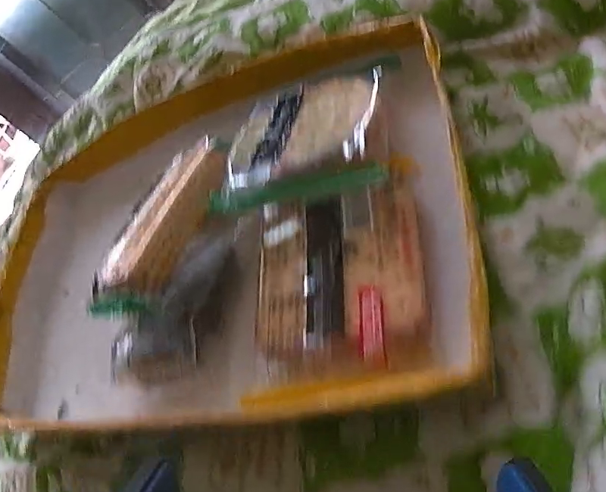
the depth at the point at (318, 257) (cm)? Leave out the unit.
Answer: 17.7
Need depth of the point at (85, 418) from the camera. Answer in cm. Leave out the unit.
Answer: 22.3
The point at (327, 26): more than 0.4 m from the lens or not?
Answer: Nope.
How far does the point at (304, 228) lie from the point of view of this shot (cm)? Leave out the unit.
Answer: 18.7
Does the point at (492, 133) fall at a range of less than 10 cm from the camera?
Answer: Nope.
